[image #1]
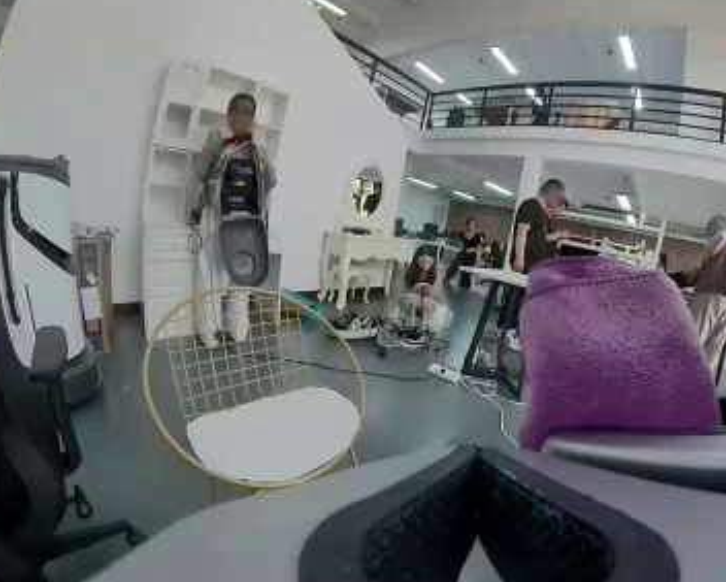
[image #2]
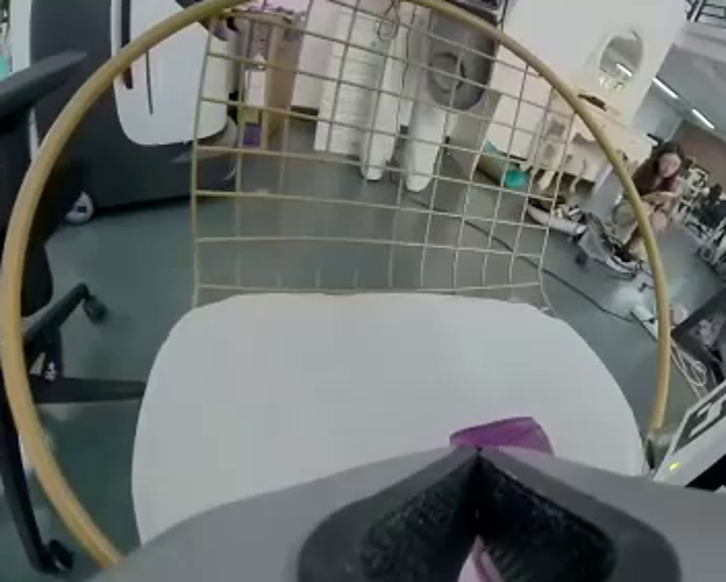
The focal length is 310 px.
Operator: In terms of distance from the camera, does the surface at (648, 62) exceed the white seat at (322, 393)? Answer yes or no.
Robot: yes
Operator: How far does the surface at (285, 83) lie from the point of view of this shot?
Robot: 1.71 meters
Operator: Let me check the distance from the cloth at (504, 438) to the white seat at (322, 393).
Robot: 0.14 meters
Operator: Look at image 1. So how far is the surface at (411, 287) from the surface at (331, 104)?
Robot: 1.94 meters
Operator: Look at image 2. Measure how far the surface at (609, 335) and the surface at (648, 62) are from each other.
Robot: 2.70 meters
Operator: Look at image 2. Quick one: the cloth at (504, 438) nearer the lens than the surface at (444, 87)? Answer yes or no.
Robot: yes
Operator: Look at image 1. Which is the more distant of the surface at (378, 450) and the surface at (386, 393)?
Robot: the surface at (386, 393)
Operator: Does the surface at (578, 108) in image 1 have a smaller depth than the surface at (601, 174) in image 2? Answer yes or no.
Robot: no
